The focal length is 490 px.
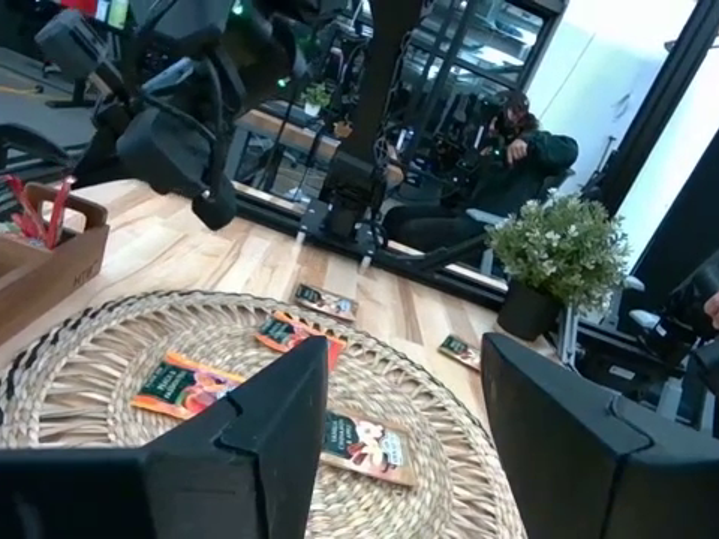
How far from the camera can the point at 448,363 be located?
54.4cm

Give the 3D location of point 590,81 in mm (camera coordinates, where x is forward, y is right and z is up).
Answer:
(3231, 1549, 1257)

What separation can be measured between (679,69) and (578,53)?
118.91 inches

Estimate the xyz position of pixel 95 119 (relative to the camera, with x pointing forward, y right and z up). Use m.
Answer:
(0.353, -0.192, 0.109)

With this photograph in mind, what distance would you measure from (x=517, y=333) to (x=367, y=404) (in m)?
0.38

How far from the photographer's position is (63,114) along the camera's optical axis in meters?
3.45

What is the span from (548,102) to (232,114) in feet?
11.20

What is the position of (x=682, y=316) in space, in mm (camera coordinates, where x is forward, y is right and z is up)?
(787, 531, -78)

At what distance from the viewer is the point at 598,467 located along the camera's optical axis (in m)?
0.06

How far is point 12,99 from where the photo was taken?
132.15 inches

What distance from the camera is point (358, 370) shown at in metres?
0.45

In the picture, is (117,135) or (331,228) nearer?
(117,135)

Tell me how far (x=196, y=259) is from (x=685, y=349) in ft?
2.54

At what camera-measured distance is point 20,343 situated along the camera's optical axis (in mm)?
326

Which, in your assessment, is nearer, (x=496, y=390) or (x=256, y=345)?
(x=496, y=390)

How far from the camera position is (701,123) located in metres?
2.37

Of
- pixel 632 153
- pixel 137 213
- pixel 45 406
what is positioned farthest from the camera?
pixel 632 153

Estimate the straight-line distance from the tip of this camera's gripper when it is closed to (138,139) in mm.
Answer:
283

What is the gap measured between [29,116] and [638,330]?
3667 millimetres

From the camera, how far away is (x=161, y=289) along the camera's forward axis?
461 millimetres

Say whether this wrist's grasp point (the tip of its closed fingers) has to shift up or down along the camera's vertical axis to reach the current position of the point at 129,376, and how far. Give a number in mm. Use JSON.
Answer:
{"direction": "down", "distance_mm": 53}

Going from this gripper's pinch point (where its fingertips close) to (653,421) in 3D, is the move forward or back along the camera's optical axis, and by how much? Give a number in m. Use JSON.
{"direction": "back", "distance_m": 0.044}

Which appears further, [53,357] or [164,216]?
[164,216]

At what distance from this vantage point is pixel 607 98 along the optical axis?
3236mm

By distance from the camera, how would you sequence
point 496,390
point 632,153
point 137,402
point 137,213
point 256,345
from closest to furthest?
point 496,390
point 137,402
point 256,345
point 137,213
point 632,153

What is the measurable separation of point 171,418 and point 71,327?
11.7 cm

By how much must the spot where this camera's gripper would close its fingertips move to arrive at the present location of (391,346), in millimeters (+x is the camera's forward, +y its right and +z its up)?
(415, 24, -63)
